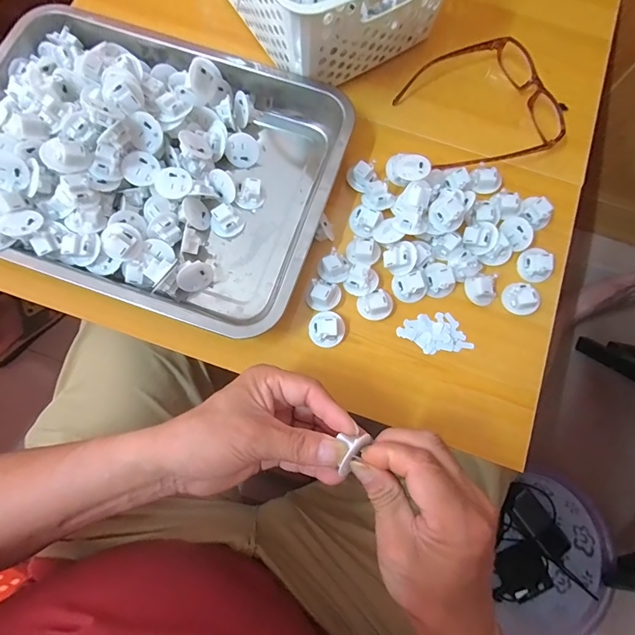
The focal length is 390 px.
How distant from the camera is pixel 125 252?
0.346 metres

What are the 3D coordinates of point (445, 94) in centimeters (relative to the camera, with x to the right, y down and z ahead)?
(14.1, -24.6, 43.5)

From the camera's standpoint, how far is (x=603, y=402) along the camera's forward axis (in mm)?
956

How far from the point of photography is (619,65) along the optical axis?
575 millimetres

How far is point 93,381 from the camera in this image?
0.413 metres

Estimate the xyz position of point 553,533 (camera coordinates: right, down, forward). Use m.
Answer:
(0.472, 0.433, 0.789)

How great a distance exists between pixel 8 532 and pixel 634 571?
2.870ft

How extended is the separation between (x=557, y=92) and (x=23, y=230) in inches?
21.67

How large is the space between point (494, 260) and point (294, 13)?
10.88 inches

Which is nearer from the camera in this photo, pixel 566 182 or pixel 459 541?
pixel 459 541

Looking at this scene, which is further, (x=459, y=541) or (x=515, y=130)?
(x=515, y=130)

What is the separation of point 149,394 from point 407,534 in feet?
0.966

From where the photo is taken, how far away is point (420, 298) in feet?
1.230

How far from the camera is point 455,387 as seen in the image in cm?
35.9

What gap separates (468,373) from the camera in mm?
362

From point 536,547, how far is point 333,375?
2.202ft

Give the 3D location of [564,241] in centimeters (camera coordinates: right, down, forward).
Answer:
(24.7, -7.6, 39.4)

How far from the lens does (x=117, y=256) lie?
35.2 centimetres

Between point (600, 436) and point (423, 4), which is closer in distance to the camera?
point (423, 4)

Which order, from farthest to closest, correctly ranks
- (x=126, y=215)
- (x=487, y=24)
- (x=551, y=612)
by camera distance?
(x=551, y=612), (x=487, y=24), (x=126, y=215)

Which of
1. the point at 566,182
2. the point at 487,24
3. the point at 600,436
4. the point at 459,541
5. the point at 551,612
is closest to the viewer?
the point at 459,541

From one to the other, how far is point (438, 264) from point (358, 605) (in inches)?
13.74

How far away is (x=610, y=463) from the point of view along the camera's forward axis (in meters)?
0.906
